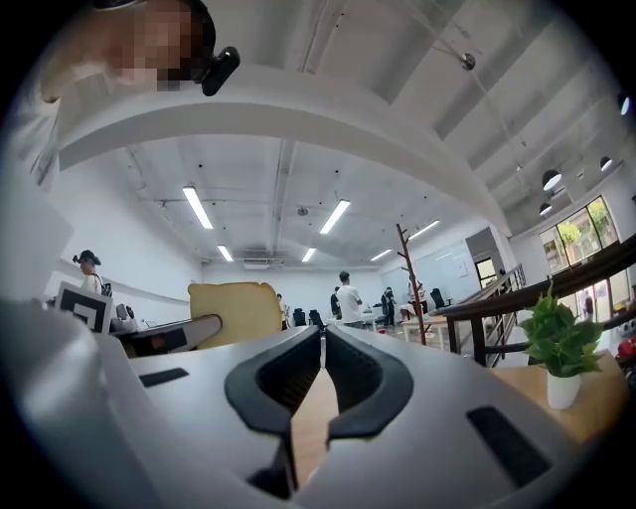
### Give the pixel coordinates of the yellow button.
Not in this picture.

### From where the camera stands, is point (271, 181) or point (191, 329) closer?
Point (191, 329).

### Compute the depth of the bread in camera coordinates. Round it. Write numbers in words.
Eighteen centimetres.

